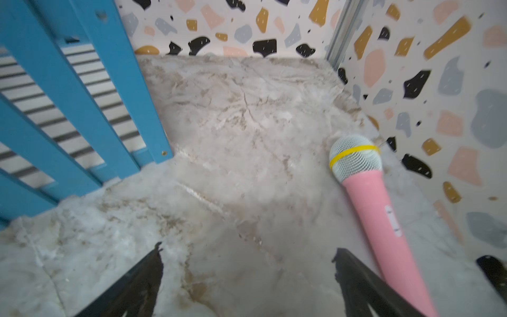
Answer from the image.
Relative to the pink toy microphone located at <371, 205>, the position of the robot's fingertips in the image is lower.
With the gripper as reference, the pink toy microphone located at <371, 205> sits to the right.
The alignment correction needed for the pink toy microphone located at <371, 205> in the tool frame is 5 in to the right and 1 in down.
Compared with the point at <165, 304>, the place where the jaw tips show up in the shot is higher.
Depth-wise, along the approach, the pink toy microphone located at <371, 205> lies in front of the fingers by 3 in.
